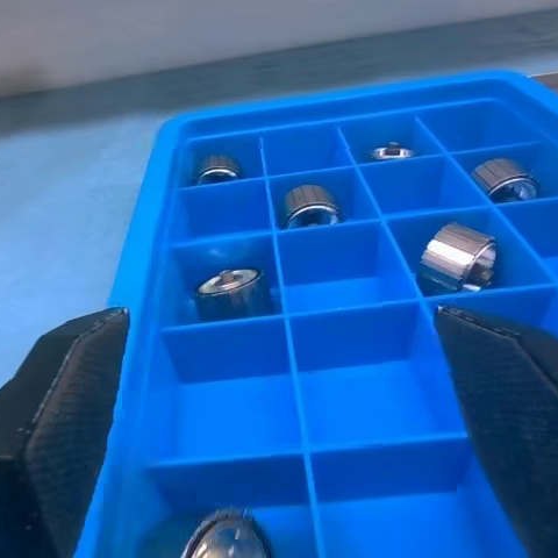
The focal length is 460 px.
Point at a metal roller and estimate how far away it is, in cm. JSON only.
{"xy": [457, 262], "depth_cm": 19.3}
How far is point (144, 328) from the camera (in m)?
0.167
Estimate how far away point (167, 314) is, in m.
0.197
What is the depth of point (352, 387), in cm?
18.4
